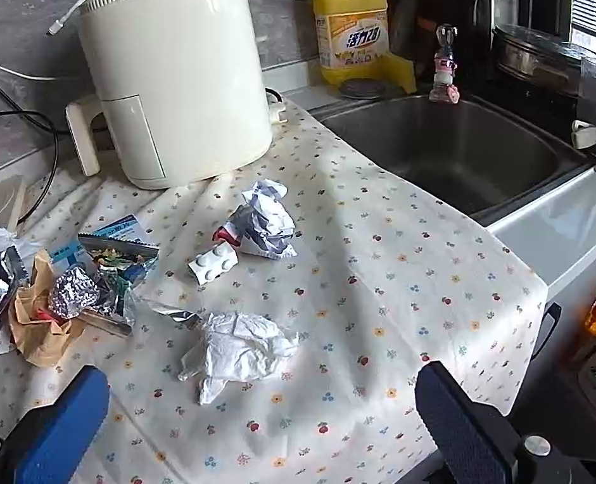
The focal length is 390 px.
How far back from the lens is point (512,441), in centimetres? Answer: 6.9 centimetres
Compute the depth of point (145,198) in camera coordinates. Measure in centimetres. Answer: 46.3 centimetres
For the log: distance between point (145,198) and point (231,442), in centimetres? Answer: 33.6 centimetres
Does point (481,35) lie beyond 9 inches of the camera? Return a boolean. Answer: true
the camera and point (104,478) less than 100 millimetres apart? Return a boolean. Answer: false
